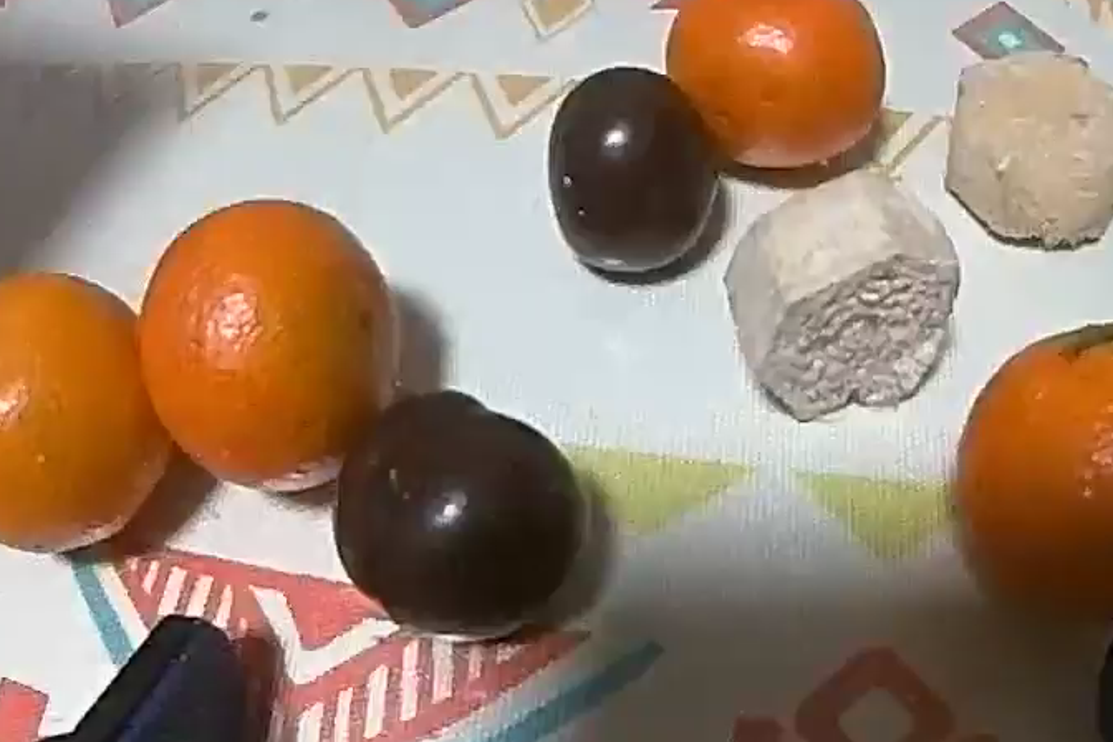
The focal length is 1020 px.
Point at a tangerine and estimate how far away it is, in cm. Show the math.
Pixel: (777, 55)
Edge pixels: (666, 66), (883, 66)
Apparent span = 883 − 666 = 217 px
Real span ≈ 3.2 cm
Depth = focal length × real span / apparent span = 1020 × 3.2 / 217 = 15.0 cm
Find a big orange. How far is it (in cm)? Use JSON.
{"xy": [270, 317], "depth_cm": 10.6}
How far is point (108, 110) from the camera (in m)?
0.173
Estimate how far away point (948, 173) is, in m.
0.154
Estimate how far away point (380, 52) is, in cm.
17.9
